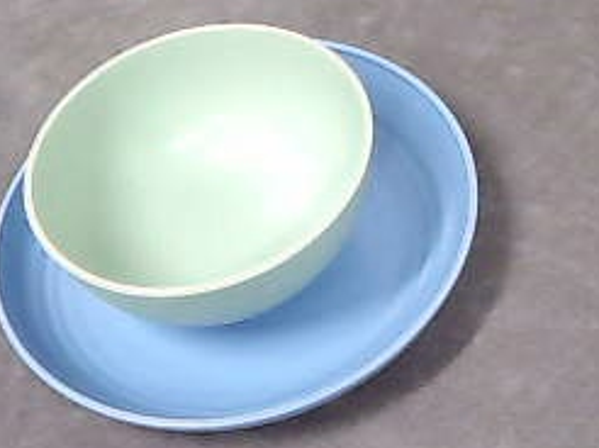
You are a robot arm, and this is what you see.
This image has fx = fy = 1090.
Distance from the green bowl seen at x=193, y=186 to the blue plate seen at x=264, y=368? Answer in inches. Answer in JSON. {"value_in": 3.7}
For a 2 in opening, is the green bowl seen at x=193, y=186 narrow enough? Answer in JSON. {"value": false}
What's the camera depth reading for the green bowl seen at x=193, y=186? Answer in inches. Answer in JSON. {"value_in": 18.3}
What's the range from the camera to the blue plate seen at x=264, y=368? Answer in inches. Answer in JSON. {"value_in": 16.5}
